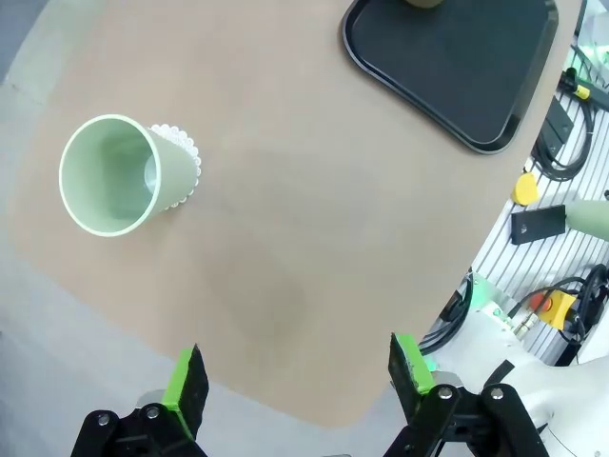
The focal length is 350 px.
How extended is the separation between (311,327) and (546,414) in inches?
13.64

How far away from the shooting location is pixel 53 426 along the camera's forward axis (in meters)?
1.24

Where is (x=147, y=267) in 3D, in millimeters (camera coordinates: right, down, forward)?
(-187, 39, 381)

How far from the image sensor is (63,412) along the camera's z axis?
123.2 cm

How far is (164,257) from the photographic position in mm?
381

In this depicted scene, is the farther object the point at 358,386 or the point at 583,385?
the point at 358,386

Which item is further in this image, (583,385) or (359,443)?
(359,443)

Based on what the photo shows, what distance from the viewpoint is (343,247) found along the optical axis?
0.40m

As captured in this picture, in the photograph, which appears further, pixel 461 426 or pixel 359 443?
pixel 359 443

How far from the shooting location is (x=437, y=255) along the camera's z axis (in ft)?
1.36

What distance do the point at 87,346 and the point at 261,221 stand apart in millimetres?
1270

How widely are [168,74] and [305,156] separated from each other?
186 millimetres

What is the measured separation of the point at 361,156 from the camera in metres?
0.38

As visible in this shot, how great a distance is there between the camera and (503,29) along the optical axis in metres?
0.37

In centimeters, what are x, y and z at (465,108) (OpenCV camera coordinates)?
(20.1, -15.7, 38.1)

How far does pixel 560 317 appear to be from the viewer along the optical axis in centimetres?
54.6

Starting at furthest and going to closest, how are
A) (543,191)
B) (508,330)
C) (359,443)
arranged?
(359,443)
(543,191)
(508,330)

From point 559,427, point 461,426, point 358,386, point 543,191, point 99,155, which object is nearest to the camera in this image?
point 461,426

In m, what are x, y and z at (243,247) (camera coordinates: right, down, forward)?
(-0.070, 0.015, 0.388)

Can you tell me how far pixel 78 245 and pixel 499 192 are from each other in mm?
546

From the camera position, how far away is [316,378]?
42.8 cm

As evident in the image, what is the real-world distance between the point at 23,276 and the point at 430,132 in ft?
5.16

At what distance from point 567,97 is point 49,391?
2.17m
